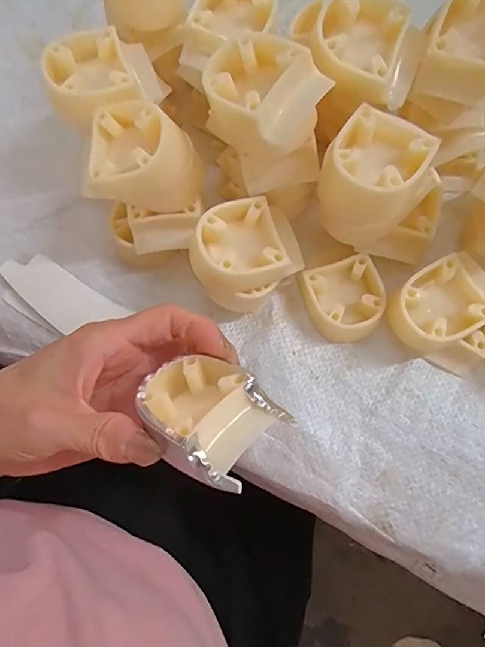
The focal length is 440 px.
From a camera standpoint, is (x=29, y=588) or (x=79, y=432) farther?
(x=29, y=588)

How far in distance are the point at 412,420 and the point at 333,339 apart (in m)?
0.069

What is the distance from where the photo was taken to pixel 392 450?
0.884ft

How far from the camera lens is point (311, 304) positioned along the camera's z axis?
281mm

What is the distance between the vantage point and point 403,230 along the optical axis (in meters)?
0.278

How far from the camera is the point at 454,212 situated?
0.312m

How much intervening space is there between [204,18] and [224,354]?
0.644 ft

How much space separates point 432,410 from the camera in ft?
0.902

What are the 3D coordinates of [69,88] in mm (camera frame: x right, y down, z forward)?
(-96, -129, 242)

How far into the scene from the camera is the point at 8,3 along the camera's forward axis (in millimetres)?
362

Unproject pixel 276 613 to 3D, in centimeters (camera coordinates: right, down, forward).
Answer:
(2.9, 25.1, 37.9)

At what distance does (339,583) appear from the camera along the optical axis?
893mm

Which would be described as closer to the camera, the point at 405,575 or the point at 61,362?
the point at 61,362

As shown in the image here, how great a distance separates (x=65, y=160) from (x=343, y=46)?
201 millimetres

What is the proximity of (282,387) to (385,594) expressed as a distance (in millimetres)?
827

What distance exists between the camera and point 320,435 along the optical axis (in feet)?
0.886

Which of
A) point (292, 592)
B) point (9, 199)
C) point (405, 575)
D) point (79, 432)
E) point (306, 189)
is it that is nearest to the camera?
point (79, 432)

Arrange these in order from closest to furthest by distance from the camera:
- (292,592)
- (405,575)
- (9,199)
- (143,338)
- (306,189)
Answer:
(143,338), (306,189), (9,199), (292,592), (405,575)

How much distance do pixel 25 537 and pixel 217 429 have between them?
146 mm

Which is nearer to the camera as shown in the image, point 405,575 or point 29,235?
point 29,235

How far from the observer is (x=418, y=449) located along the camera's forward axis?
26.9 centimetres

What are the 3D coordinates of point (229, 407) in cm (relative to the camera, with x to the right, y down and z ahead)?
(-0.6, 3.6, 18.9)

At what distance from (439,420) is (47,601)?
0.792 feet
